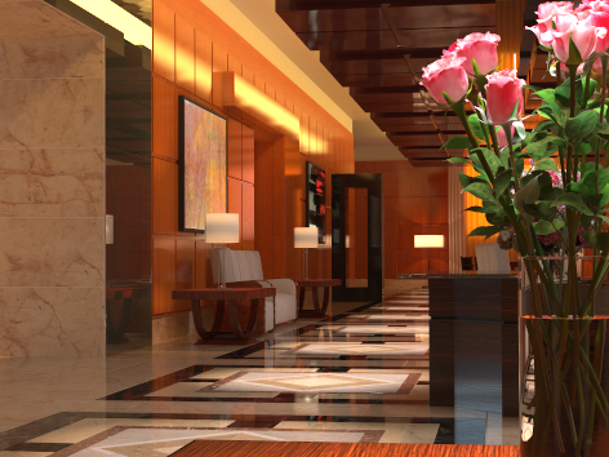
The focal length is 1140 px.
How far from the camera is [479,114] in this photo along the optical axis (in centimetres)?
142

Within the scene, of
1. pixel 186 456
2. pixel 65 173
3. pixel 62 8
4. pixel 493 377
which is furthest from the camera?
pixel 65 173

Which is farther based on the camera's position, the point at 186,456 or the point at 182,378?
the point at 182,378

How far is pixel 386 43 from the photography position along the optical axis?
42.7ft

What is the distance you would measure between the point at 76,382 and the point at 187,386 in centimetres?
82

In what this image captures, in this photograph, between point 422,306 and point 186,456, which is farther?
point 422,306

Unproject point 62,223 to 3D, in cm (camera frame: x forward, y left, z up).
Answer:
(984, 207, 4)

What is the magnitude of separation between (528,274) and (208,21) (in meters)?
12.7

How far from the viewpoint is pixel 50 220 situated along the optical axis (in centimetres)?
986

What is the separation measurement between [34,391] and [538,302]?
6272 mm

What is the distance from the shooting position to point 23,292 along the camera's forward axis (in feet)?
32.4

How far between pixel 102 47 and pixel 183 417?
4736 mm

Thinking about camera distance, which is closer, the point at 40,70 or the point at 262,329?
the point at 40,70

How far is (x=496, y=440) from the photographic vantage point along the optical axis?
5.13 m

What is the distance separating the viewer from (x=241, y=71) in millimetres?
15335

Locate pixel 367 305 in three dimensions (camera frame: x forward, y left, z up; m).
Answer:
(20.47, -1.12, -1.38)

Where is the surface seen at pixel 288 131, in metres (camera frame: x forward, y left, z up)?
(17.89, 0.25, 1.52)

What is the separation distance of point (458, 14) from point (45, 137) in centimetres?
434

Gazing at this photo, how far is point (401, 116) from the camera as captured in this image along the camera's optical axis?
1982 cm

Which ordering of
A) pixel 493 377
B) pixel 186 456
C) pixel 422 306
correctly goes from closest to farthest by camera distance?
pixel 186 456
pixel 493 377
pixel 422 306

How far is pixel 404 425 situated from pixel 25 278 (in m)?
5.17

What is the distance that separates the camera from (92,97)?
9.83 meters

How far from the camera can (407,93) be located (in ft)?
55.7
